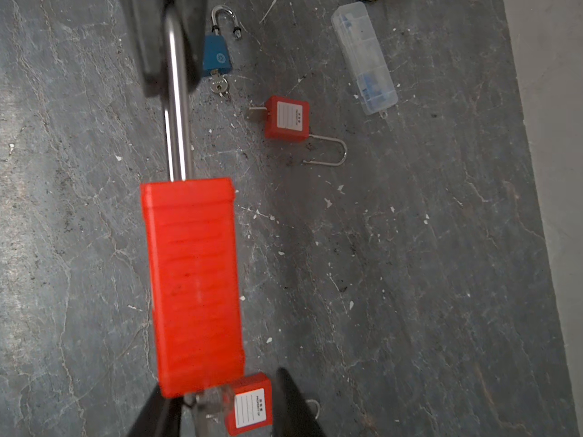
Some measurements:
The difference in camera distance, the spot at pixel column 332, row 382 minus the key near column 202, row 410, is two hundred eighty-two millimetres.
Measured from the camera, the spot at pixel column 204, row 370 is seventy millimetres away.
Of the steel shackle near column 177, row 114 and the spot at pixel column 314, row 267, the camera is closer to the steel shackle near column 177, row 114.
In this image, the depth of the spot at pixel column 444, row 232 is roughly four hundred fifty millimetres.
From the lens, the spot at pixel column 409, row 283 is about four hundred eighteen millimetres away.
